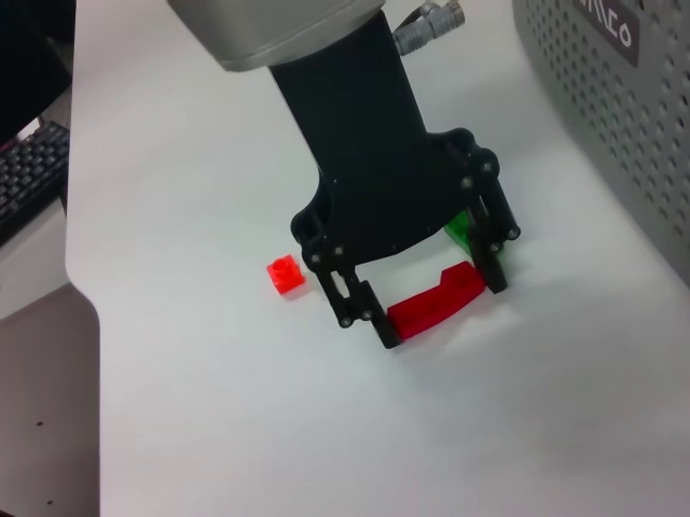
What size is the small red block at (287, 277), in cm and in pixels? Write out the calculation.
Physical size ~ 1.8 cm
Edges: (278, 259), (293, 289)
Size in pixels = sqrt((293 - 278)**2 + (289 - 259)**2) = 34 px
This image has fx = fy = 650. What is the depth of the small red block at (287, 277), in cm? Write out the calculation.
Depth = focal length * physical size / size in pixels = 650 * 1.8 / 34 = 34.4 cm
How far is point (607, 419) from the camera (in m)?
0.266
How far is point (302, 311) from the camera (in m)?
0.341
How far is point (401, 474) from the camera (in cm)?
27.6
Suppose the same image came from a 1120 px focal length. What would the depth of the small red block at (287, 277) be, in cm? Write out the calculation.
Depth = focal length * physical size / size in pixels = 1120 * 1.8 / 34 = 59.3 cm
